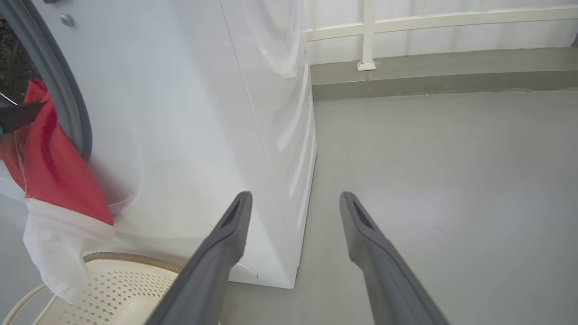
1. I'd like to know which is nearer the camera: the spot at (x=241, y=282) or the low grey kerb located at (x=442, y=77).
The spot at (x=241, y=282) is closer.
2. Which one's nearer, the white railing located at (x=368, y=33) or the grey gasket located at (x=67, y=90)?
The grey gasket.
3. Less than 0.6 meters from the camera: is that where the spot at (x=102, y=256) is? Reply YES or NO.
YES
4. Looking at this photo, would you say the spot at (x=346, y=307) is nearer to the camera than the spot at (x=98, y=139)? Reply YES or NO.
NO
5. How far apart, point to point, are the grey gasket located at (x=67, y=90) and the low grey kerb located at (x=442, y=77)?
About 0.996 meters.
